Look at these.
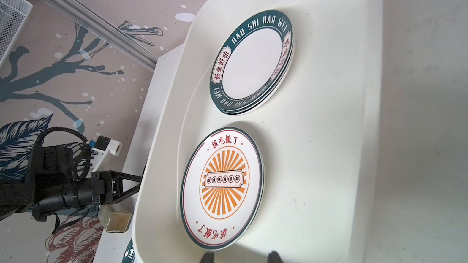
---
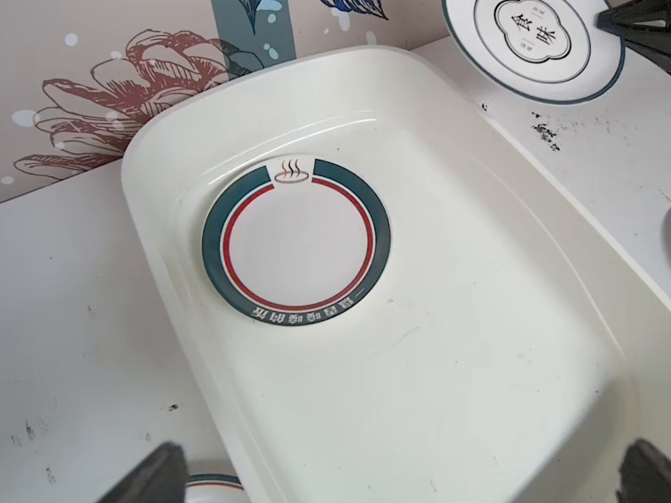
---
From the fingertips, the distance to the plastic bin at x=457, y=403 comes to 30.7 cm.
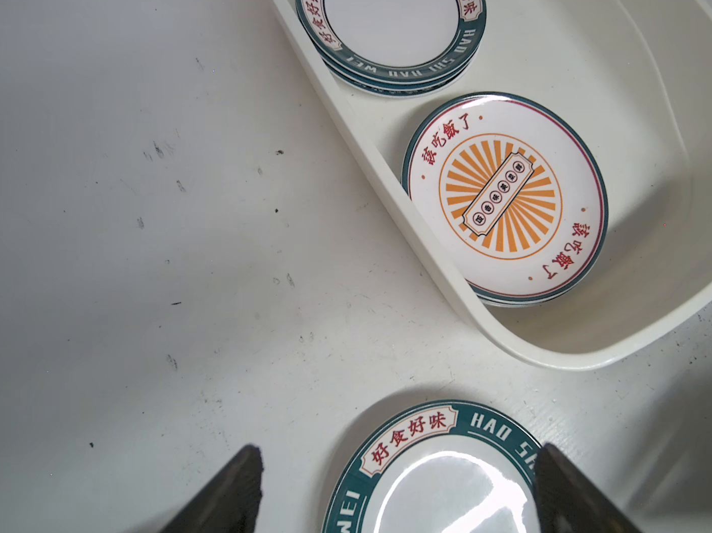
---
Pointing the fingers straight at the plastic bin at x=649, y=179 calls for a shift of 25.7 cm to the right and 0.5 cm up.
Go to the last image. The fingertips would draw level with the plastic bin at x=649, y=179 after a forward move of 28.4 cm.
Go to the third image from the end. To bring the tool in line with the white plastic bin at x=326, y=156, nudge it right.
